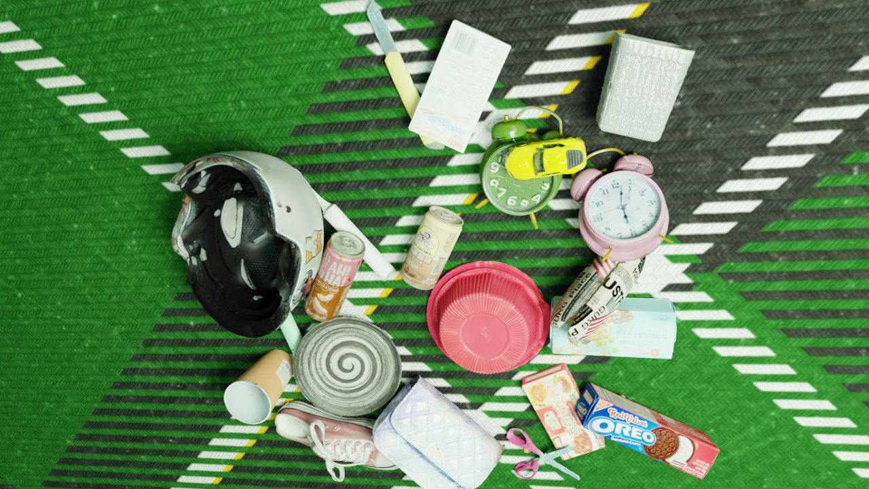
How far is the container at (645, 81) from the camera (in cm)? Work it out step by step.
Edge pixels: (655, 40), (633, 138)
Physical size parallel to the image plane ~ 12.7 cm
Apparent size = sqrt((655 - 633)**2 + (138 - 40)**2) = 100 px
Focal length ~ 620 px
Depth = focal length * physical size / apparent size = 620 * 12.7 / 100 = 78.7 cm
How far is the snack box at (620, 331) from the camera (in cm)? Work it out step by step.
Edge pixels: (550, 327), (676, 332)
Physical size parallel to the image plane ~ 18.5 cm
Apparent size = sqrt((676 - 550)**2 + (332 - 327)**2) = 126 px
Depth = focal length * physical size / apparent size = 620 * 18.5 / 126 = 91.0 cm
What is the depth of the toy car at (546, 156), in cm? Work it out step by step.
Edge pixels: (504, 164), (586, 153)
Physical size parallel to the image plane ~ 10.7 cm
Apparent size = sqrt((586 - 504)**2 + (164 - 153)**2) = 83 px
Depth = focal length * physical size / apparent size = 620 * 10.7 / 83 = 79.9 cm
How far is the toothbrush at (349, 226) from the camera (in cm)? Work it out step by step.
Edge pixels: (313, 191), (393, 279)
Physical size parallel to the image plane ~ 18.3 cm
Apparent size = sqrt((393 - 313)**2 + (279 - 191)**2) = 119 px
Depth = focal length * physical size / apparent size = 620 * 18.3 / 119 = 95.3 cm
